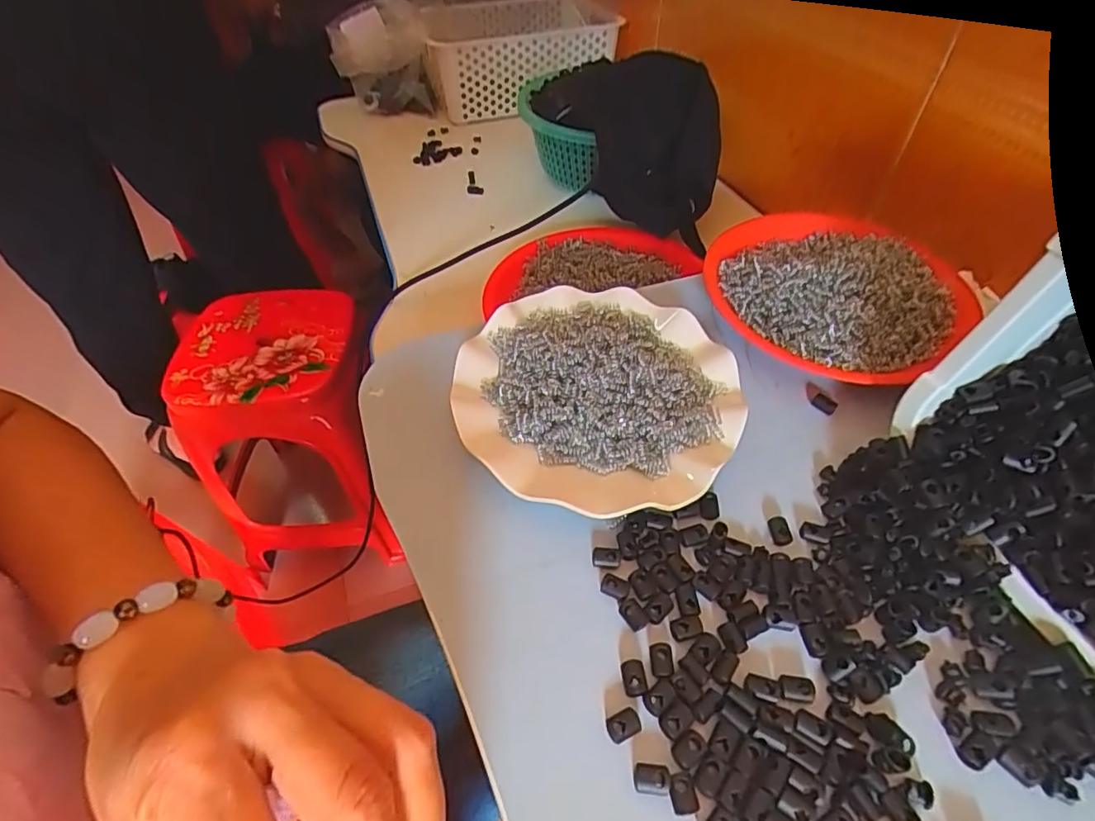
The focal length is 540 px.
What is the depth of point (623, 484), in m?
0.338
